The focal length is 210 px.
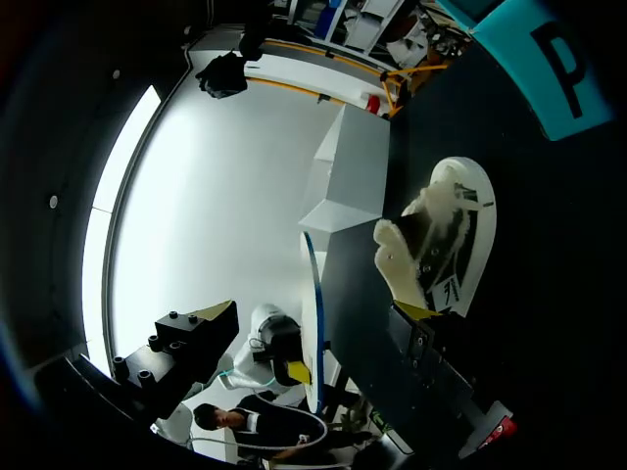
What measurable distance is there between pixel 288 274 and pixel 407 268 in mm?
1444

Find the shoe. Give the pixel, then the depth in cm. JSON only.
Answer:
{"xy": [440, 246], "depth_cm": 17.8}

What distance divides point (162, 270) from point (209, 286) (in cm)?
46.7

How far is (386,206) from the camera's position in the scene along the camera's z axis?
17.80 inches

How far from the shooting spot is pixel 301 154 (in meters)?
1.705

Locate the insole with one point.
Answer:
(312, 333)

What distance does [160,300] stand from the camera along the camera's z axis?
1349 millimetres

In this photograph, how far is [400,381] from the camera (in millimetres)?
242

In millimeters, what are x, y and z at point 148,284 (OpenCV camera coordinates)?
(-1463, 457, 1336)

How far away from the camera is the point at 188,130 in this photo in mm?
1533

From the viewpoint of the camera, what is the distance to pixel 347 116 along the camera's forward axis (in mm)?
470

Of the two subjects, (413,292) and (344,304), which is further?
(344,304)

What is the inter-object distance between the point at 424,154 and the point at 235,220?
1482mm

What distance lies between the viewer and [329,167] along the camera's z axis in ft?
2.708

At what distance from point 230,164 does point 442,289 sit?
175.8cm

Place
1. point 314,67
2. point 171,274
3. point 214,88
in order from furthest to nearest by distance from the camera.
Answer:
point 314,67 → point 171,274 → point 214,88

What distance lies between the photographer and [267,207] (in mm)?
1618

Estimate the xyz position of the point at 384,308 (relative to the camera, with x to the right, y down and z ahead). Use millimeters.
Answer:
(131, 144, 357)

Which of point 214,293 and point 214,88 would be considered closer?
point 214,88
